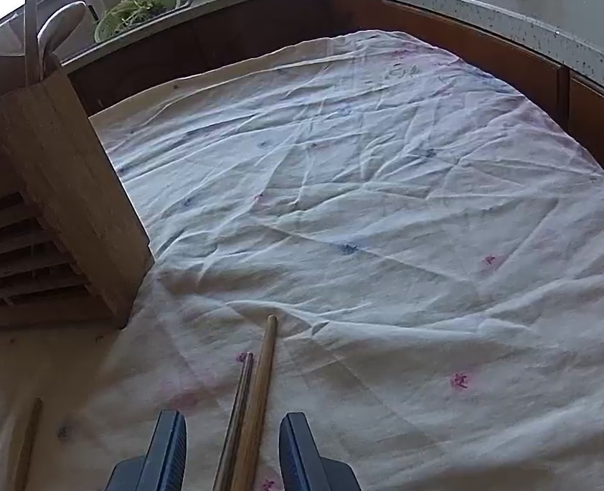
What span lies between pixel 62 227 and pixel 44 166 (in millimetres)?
31

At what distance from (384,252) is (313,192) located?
75 mm

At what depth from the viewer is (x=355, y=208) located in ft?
0.837

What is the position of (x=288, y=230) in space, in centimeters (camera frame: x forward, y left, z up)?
(25.4, 0.8, 0.9)

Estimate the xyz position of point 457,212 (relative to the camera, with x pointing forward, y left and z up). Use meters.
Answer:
(0.231, -0.085, 0.020)

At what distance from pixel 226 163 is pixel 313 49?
0.230 meters

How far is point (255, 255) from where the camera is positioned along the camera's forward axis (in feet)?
0.800

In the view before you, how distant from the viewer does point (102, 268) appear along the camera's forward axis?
0.217m

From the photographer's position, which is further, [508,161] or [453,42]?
[453,42]

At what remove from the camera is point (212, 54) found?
1118 millimetres

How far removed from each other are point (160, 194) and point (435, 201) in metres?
0.206

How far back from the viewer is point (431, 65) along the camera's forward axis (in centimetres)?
39.7

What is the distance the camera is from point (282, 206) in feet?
0.899

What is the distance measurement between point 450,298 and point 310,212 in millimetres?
105

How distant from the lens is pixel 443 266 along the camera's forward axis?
204mm

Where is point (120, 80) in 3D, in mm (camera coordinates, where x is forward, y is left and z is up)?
(1107, 483, 478)

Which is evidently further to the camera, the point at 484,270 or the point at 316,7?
the point at 316,7

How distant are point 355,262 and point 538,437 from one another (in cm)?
12.2

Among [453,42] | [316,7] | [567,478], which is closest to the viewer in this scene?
[567,478]

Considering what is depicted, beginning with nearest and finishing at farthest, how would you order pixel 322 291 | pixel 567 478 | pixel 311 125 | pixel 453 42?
1. pixel 567 478
2. pixel 322 291
3. pixel 311 125
4. pixel 453 42

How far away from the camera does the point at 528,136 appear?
0.270 m

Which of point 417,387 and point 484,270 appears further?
point 484,270

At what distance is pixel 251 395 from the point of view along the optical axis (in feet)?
0.574
